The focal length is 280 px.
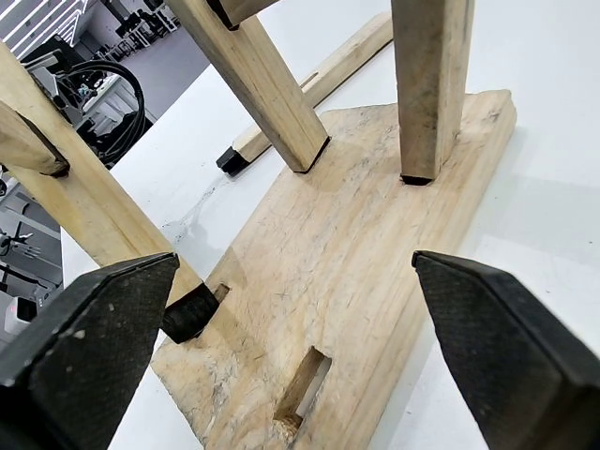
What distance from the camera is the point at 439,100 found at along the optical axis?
0.12 m

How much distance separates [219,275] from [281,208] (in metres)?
0.07

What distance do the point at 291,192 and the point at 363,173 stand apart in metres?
0.06

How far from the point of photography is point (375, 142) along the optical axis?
188 millimetres

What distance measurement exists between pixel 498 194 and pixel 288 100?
0.14 metres

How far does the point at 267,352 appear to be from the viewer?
5.59 inches

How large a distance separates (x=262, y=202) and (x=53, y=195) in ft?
0.42

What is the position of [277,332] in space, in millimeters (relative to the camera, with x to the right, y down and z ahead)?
(-10, 46, 146)

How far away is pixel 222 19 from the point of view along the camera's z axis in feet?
0.52

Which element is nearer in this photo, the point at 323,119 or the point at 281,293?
the point at 281,293

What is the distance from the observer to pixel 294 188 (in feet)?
0.69

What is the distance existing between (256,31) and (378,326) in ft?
0.60

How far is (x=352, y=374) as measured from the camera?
0.11 meters

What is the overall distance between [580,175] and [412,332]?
0.11 meters

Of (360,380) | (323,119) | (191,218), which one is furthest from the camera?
(191,218)

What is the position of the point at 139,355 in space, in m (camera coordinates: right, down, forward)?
(-0.043, 0.030, 0.077)

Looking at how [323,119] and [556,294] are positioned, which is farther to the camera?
[323,119]

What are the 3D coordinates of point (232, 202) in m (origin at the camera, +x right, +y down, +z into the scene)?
(-0.067, -0.042, 0.296)

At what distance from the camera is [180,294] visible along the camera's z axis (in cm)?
17.8

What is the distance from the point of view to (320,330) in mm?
133

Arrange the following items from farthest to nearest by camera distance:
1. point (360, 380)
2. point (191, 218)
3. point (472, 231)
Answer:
point (191, 218) > point (472, 231) > point (360, 380)

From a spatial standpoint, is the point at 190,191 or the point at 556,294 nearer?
the point at 556,294

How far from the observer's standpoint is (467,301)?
0.227 ft
